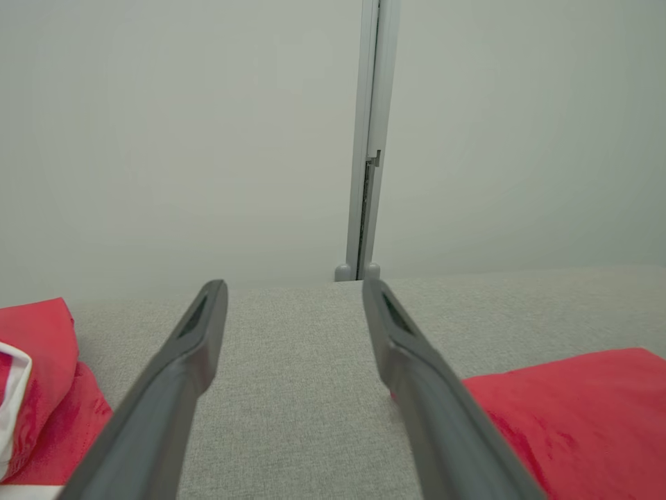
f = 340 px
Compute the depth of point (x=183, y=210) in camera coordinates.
The depth is 67.9 cm.
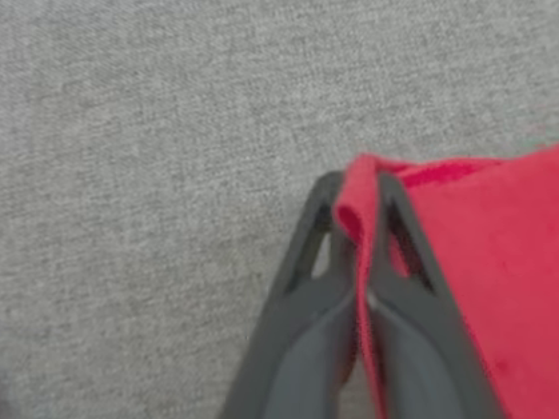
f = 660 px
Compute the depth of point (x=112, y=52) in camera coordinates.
The depth is 14.6 cm.
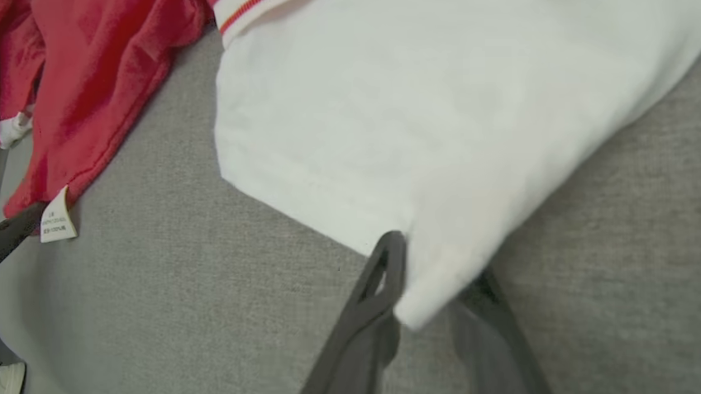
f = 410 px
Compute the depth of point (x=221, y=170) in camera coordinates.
The depth is 14.7 cm.
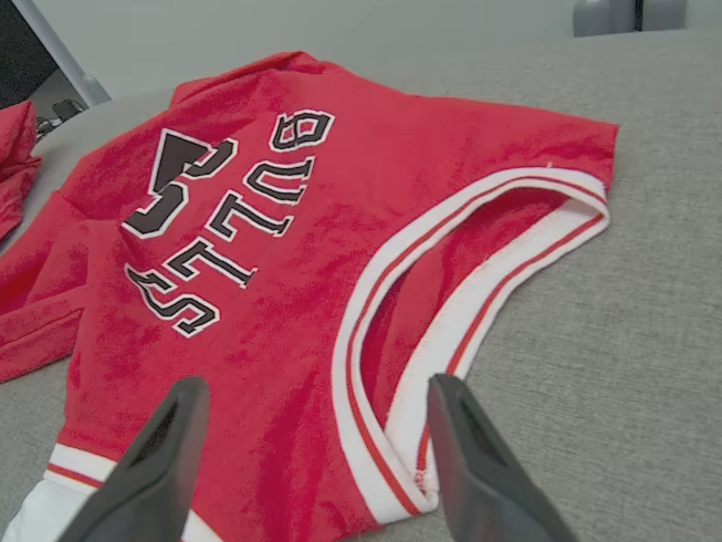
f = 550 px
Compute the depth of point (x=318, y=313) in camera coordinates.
The depth is 24.3 cm.
